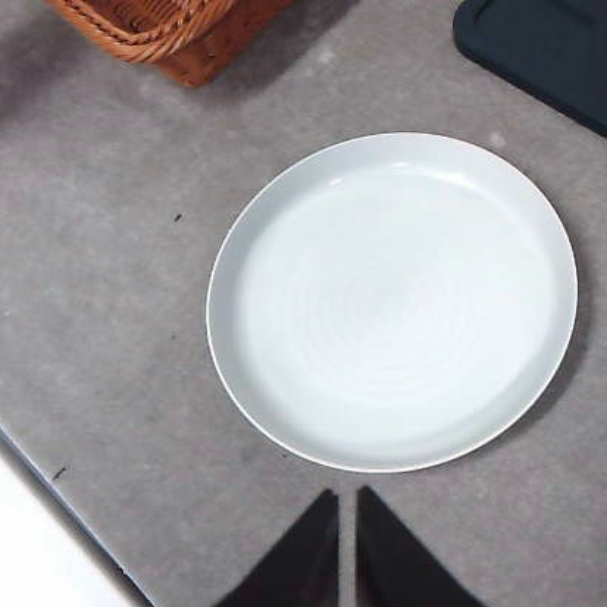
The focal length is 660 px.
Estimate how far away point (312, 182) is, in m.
0.371
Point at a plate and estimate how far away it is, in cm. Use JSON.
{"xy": [393, 287], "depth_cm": 34.7}
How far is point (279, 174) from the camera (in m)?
0.391
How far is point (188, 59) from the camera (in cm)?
39.6
